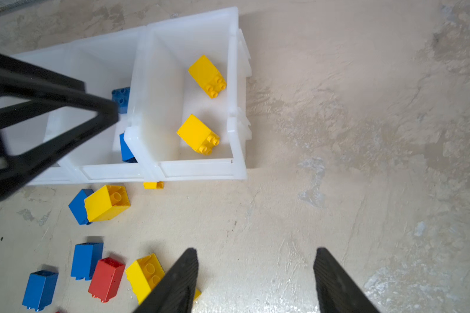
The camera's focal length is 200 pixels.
Q1. Check whether the dark blue lego seen at (42,282) sits less than 30 inches away from the jaw tips.
A1. Yes

Q2. How far must the fingertips go to be at the small yellow lego seen at (203,70) in inches?
A2. 9.6 inches

Q3. What's the spacing between the jaw tips and the yellow brick seen at (107,202) in inches?
A3. 10.4 inches

